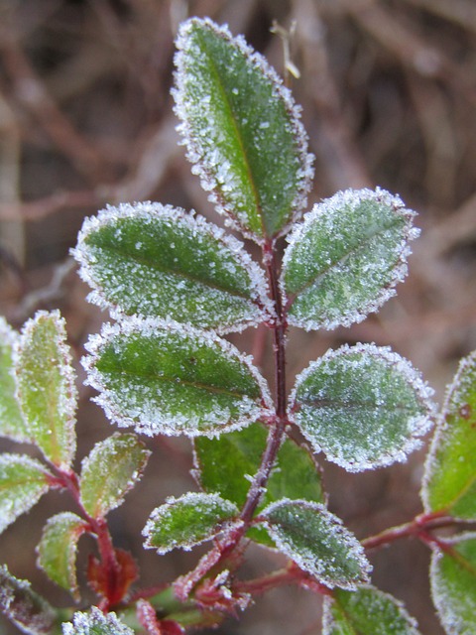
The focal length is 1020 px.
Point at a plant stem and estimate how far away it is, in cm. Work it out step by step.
Pixel: (272, 440)
Edge pixels: (182, 600), (275, 243)
Apparent size = sqrt((275 - 182)^2 + (600 - 243)^2) = 369 px
True size: about 4.0 cm
Depth = focal length * true size / apparent size = 1020 * 4.0 / 369 = 11.1 cm
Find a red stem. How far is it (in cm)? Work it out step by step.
Pixel: (95, 530)
Edge pixels: (55, 465), (116, 598)
Apparent size = sqrt((116 - 55)^2 + (598 - 465)^2) = 146 px
True size: about 1.7 cm
Depth = focal length * true size / apparent size = 1020 * 1.7 / 146 = 11.9 cm
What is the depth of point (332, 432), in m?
0.11
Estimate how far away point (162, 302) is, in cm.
10.8
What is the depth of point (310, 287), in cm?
10.9
